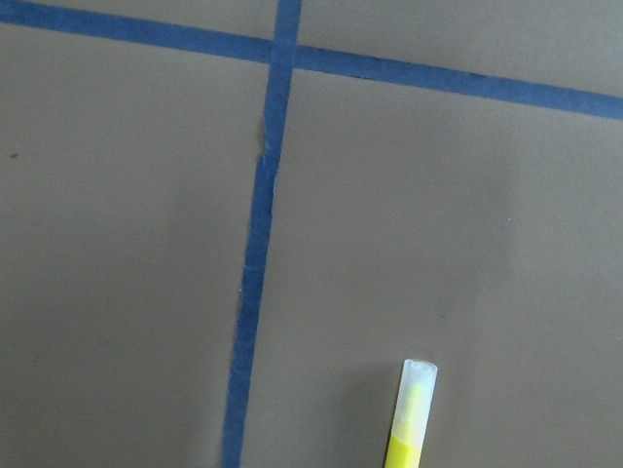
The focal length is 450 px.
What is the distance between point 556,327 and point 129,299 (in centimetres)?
20.6

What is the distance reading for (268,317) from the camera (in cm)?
21.3

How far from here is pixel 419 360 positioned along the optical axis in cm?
22.0

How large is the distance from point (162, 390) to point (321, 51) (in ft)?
0.570

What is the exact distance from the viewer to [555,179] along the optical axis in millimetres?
215

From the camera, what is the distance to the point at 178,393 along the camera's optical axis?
8.42 inches

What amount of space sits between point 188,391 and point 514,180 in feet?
0.605

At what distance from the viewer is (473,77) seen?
207 millimetres

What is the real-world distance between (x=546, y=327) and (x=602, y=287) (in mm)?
34

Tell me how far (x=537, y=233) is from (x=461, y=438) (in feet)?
0.356

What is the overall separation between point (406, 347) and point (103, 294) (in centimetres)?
14.5

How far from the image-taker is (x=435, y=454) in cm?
22.6

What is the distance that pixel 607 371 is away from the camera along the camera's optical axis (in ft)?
0.745

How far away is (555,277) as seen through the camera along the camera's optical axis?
22.0 cm

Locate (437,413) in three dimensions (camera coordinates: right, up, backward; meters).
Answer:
(0.062, -0.090, -0.224)

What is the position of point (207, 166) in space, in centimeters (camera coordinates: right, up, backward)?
(-4.7, 3.0, -20.4)

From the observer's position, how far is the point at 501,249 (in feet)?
0.711

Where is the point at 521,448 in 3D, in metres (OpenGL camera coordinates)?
(0.106, -0.110, -0.228)
